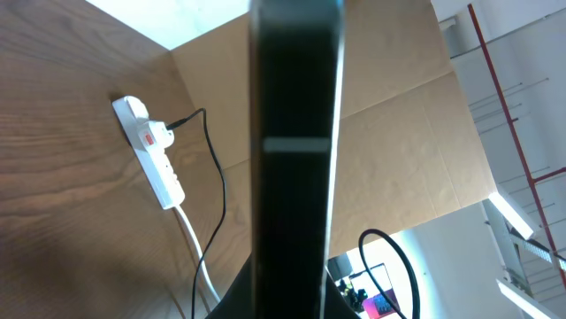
<question>How far does the point at (77, 304) lie from the point of view of this shot?
(A) 11.2 inches
(B) 6.6 inches</question>
<answer>A</answer>
<question>Distance from camera to the point at (419, 197) minus distance to the point at (126, 188): what is it?
(A) 27.0 inches
(B) 18.2 inches
(C) 59.4 inches
(D) 40.1 inches</question>
<answer>B</answer>
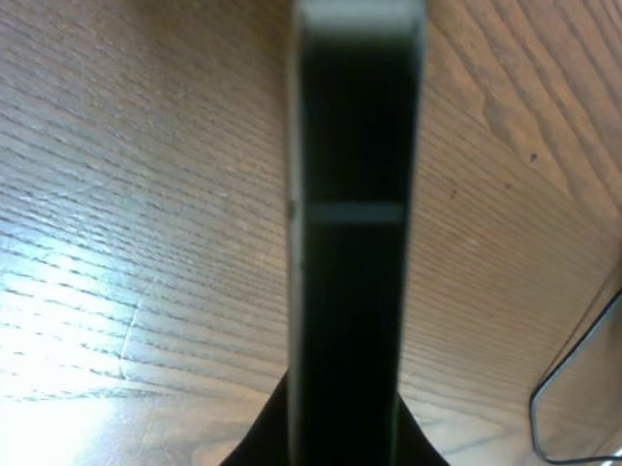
<question>How far does the point at (451, 172) lie from the point of view of this shot?
(A) 14.7 inches
(B) 2.5 inches
(C) 8.1 inches
(D) 4.5 inches</question>
<answer>C</answer>
<question>Distance from camera to the point at (460, 258) minus distance to the point at (275, 126): what is it?
(A) 1.6 inches
(B) 2.8 inches</question>
<answer>B</answer>
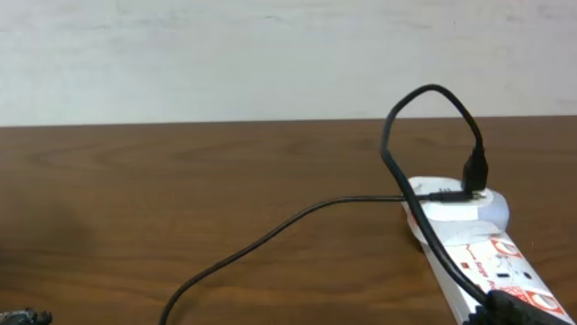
<question>How far does the point at (234, 232) lie from the point of view of this shot?
(A) 21.4 inches
(B) 30.1 inches
(C) 10.8 inches
(D) 15.2 inches</question>
<answer>D</answer>
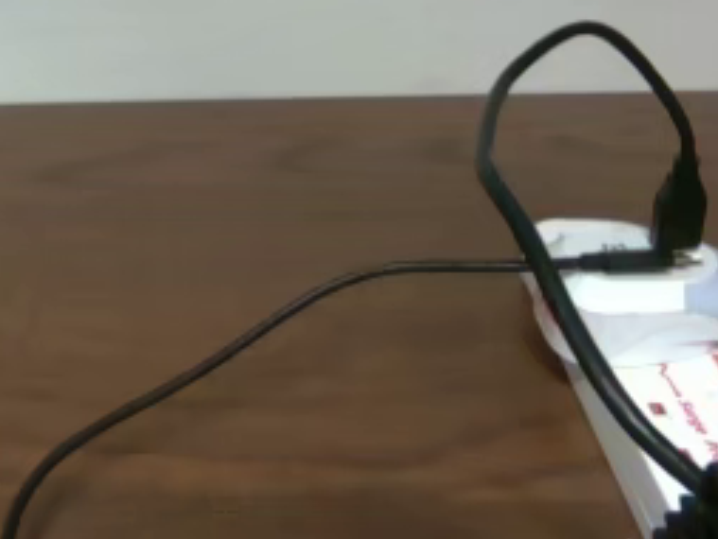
<question>How far does the point at (279, 489) lie from the point of view of this shot?
(A) 90.5 inches
(B) 46.9 inches
(C) 24.3 inches
(D) 12.6 inches</question>
<answer>D</answer>
